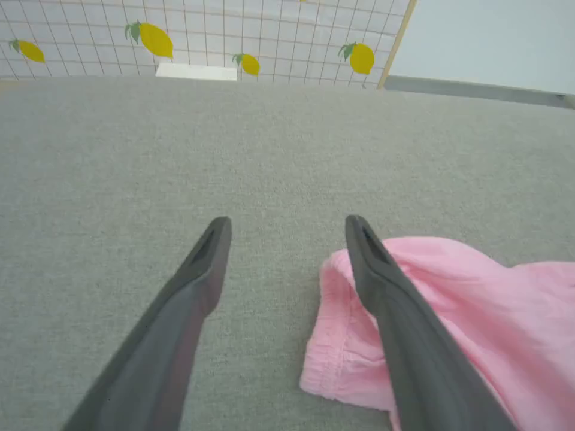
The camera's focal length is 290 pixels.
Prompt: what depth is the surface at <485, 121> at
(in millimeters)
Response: Roughly 392 mm from the viewpoint.

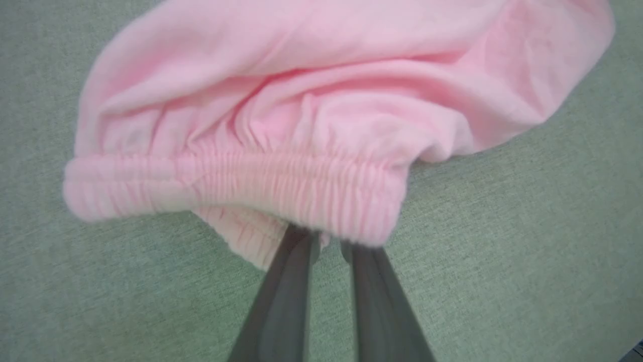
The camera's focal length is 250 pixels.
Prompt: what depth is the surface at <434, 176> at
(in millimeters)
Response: Roughly 139 mm from the viewpoint.

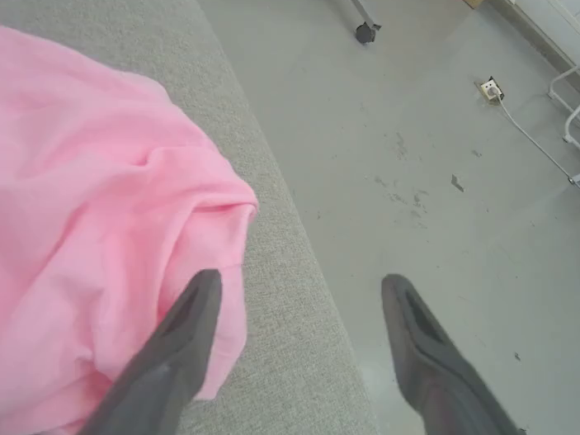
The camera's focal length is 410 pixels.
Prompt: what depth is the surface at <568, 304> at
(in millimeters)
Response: Roughly 1148 mm from the viewpoint.

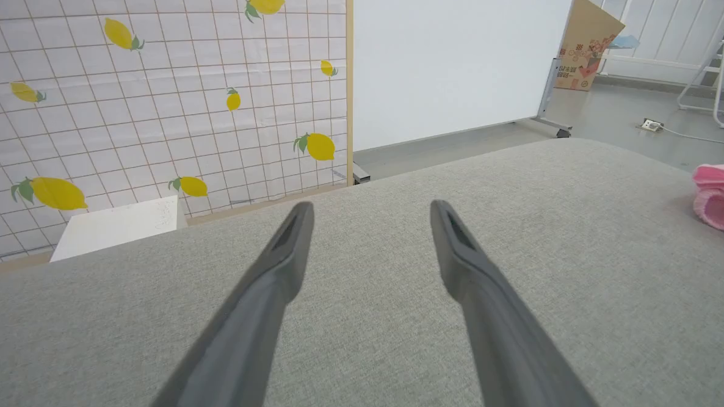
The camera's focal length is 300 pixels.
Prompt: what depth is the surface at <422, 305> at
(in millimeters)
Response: Roughly 202 mm from the viewpoint.

